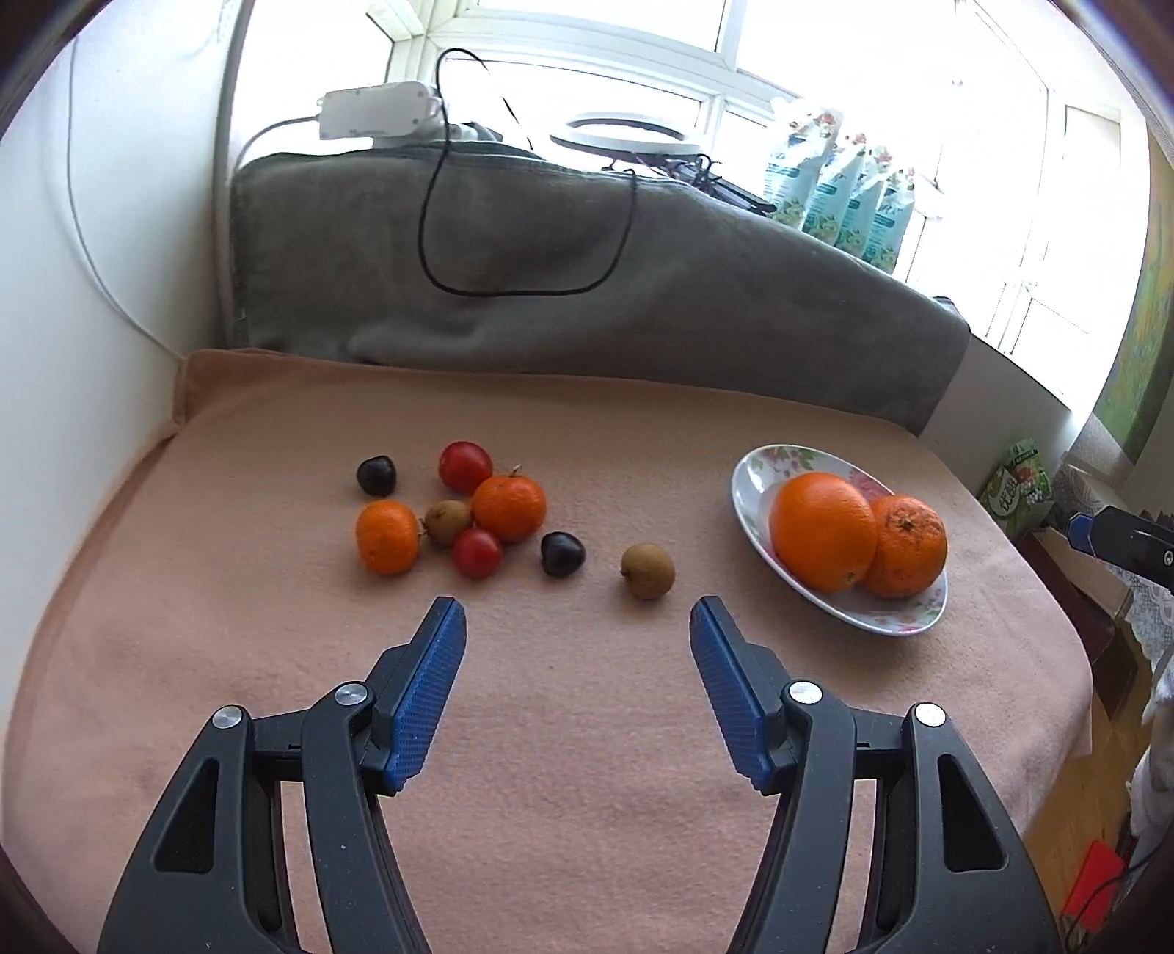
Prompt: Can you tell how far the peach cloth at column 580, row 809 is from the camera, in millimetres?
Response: The peach cloth at column 580, row 809 is at a depth of 139 millimetres.

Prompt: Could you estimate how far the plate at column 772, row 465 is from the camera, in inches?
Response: The plate at column 772, row 465 lies at roughly 12.5 inches from the camera.

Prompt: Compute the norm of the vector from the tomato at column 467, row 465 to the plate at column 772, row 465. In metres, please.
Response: The vector from the tomato at column 467, row 465 to the plate at column 772, row 465 has a length of 0.218 metres.

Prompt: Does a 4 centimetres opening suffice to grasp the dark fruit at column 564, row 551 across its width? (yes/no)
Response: Yes

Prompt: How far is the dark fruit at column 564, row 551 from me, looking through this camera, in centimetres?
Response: In this image, the depth of the dark fruit at column 564, row 551 is roughly 23.1 centimetres.

